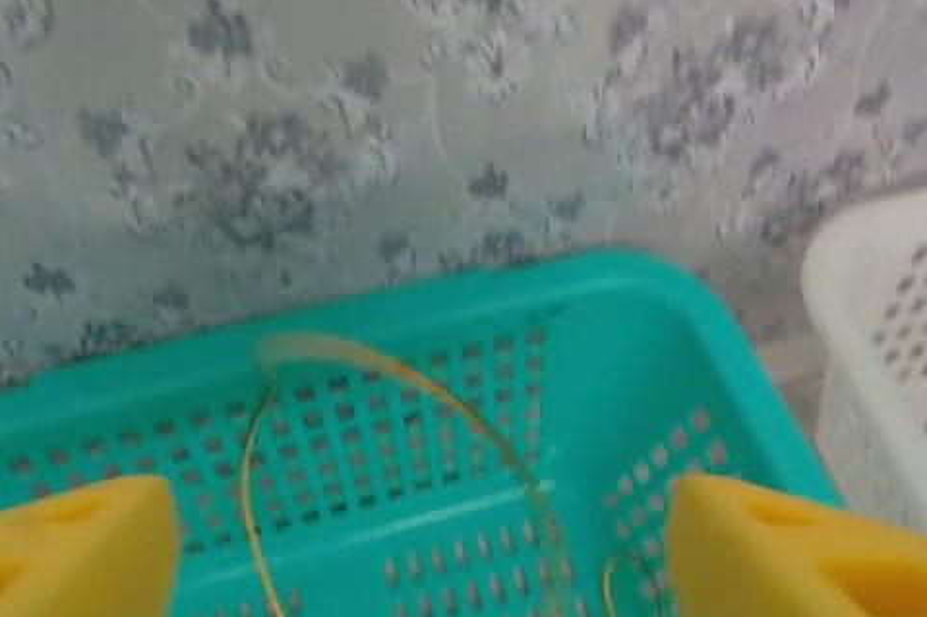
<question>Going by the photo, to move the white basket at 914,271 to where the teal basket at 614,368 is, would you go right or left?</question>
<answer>left</answer>
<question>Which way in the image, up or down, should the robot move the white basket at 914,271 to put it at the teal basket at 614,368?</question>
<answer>down</answer>
